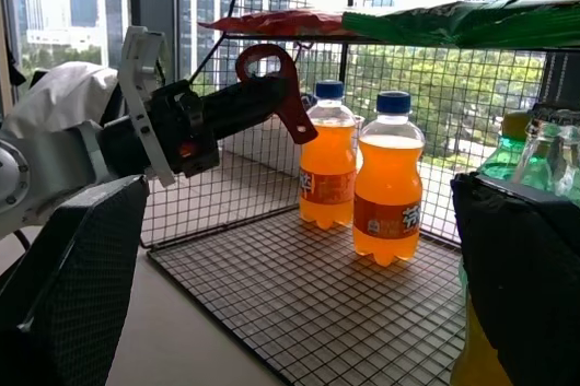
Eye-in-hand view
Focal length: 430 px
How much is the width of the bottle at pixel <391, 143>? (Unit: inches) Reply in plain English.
Measured across, the bottle at pixel <391, 143> comes to 2.0in.
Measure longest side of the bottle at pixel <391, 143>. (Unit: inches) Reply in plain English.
At full length, the bottle at pixel <391, 143> measures close to 5.8in.
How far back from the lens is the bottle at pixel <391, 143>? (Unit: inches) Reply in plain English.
The estimated depth of the bottle at pixel <391, 143> from the camera is 14.0in.
